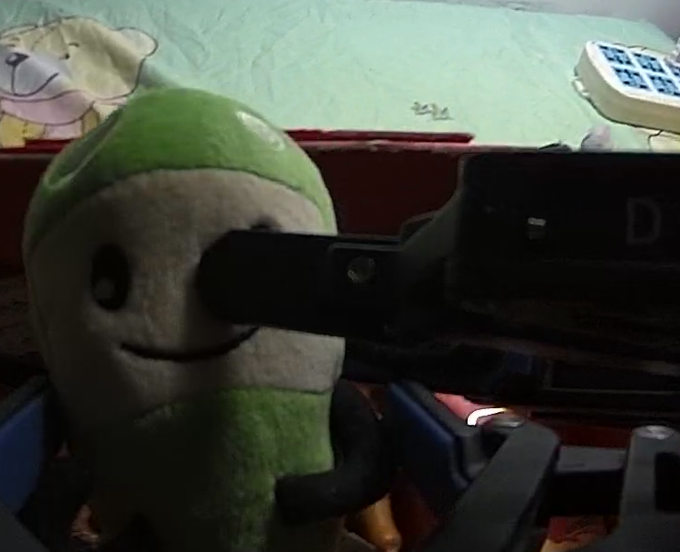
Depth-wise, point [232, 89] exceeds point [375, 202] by 20.8 cm.
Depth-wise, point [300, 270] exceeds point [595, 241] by 3.4 cm.
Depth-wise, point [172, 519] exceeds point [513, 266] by 4.0 cm.
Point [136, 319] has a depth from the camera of 11.2 cm.
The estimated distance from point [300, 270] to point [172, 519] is 5.2 cm.
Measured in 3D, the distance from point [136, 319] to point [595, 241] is 7.6 cm.
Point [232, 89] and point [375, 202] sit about 25.4 cm from each other.
